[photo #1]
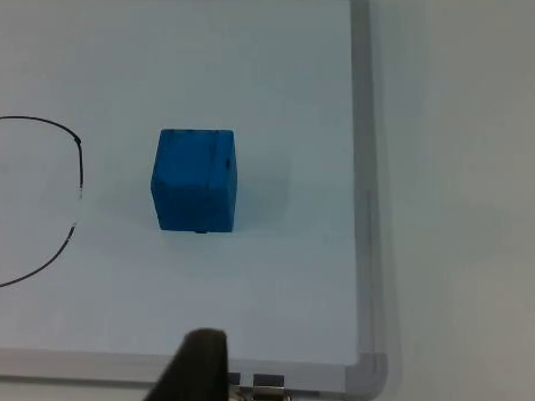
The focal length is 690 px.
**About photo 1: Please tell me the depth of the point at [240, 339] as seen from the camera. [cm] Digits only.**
41.9

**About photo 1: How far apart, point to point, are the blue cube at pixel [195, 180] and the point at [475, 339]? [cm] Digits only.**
19.4

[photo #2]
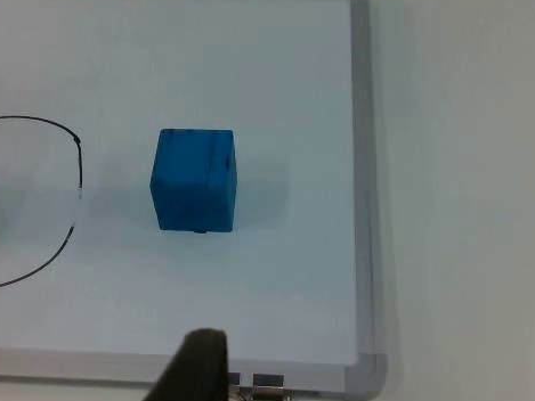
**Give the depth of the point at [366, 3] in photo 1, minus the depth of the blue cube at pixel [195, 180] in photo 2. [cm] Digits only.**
19.2

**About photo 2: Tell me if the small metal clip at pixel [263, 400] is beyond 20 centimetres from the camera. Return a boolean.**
True

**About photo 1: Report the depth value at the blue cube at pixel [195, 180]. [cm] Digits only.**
43.0

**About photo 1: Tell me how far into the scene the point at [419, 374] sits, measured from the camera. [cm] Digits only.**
40.6

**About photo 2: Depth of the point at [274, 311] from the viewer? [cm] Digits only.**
42.9

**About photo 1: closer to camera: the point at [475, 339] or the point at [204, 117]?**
point at [475, 339]

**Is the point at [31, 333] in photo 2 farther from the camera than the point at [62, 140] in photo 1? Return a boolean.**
False

